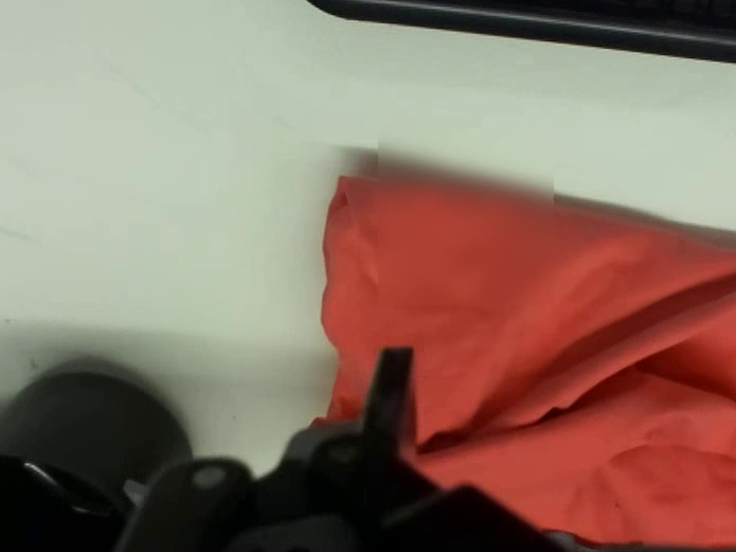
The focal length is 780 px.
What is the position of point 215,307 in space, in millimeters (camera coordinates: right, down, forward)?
(-81, 17, 435)

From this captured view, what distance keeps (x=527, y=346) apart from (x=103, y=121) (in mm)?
233

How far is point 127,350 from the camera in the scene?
453 millimetres

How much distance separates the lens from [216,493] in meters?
0.108

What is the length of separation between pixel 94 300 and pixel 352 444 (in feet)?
1.159

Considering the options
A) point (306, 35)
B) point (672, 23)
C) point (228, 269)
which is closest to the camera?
point (672, 23)

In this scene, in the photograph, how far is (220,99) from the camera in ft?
1.253

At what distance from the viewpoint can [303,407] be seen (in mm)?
459

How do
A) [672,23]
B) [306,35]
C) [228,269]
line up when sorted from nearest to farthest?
1. [672,23]
2. [306,35]
3. [228,269]

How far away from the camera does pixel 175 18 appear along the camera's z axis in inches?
14.47

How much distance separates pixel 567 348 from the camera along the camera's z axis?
377 millimetres

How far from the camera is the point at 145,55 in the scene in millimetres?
377

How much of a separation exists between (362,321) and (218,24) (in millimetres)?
152

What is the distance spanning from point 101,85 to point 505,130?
7.57 inches

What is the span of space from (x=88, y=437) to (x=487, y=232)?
0.726 feet

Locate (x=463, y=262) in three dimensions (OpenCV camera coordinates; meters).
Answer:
(0.047, -0.007, 0.374)

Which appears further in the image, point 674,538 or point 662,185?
point 674,538

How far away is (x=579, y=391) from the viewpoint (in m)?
0.362

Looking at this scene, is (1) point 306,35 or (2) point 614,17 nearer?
(2) point 614,17

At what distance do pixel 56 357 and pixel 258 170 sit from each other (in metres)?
0.166

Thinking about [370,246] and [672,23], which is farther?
[370,246]

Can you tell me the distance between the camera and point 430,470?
0.374 meters

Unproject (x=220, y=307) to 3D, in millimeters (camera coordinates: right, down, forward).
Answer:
(-78, 17, 435)
